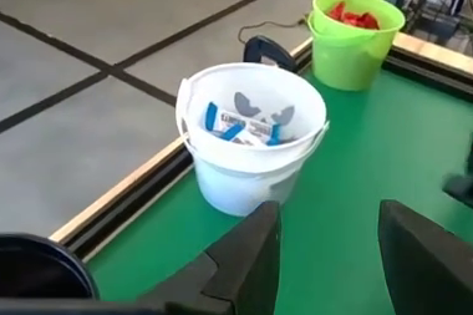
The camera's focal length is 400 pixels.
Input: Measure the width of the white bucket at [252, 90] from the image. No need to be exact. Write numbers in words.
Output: Six inches
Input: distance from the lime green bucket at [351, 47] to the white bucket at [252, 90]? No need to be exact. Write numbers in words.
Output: Eight inches
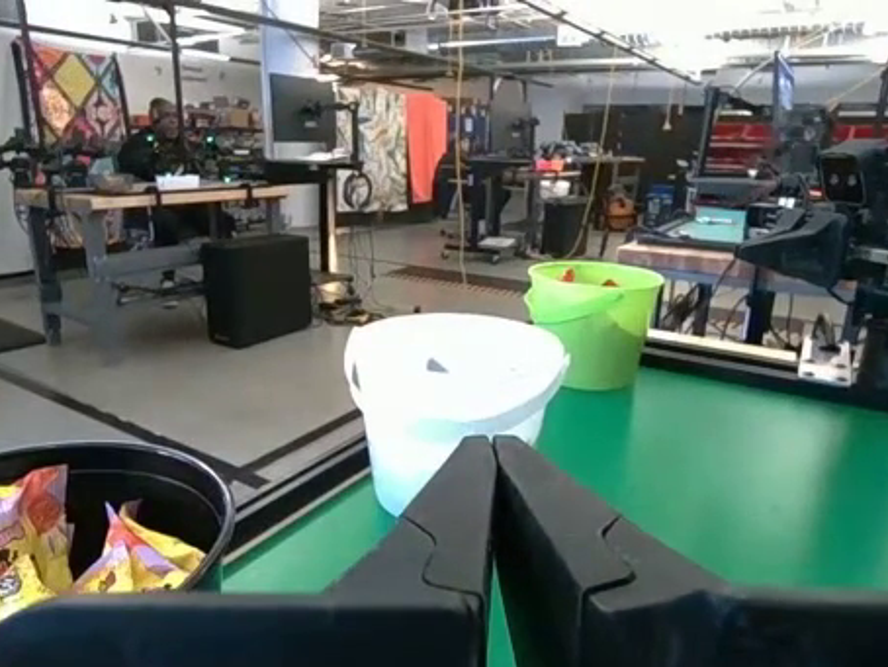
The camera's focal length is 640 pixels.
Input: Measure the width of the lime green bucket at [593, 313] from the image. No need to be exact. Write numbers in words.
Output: Five inches
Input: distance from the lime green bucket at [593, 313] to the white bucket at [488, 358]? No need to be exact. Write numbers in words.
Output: Seven inches
